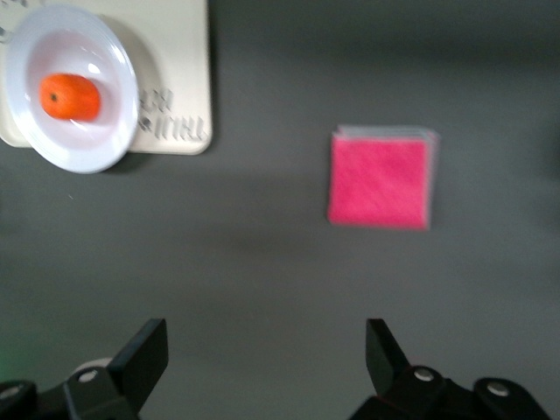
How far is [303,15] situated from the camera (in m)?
0.400

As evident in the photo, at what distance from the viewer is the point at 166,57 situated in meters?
0.453

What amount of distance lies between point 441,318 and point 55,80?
604 mm

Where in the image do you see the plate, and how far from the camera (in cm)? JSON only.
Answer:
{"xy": [114, 71], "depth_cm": 46.8}

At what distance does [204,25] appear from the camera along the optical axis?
429mm

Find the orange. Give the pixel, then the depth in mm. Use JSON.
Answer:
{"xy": [70, 97], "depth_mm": 444}

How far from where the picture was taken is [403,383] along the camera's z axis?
4.04 inches

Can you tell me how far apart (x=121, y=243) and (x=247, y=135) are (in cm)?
28.3

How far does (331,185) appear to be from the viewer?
445 mm

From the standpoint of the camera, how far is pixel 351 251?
1.514 feet

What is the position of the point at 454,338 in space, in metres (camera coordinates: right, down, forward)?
(0.235, 0.173, 0.459)

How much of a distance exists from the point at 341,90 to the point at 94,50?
1.120ft

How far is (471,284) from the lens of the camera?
435 millimetres

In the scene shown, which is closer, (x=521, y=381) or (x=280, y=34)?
(x=280, y=34)

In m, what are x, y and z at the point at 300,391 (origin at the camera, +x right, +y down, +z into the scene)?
(0.029, 0.291, 0.543)

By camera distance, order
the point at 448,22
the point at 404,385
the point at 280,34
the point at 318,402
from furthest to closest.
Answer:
1. the point at 318,402
2. the point at 280,34
3. the point at 448,22
4. the point at 404,385

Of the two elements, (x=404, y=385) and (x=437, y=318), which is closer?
(x=404, y=385)

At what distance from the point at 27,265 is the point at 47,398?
64.6 centimetres

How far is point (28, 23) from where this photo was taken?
0.457 meters
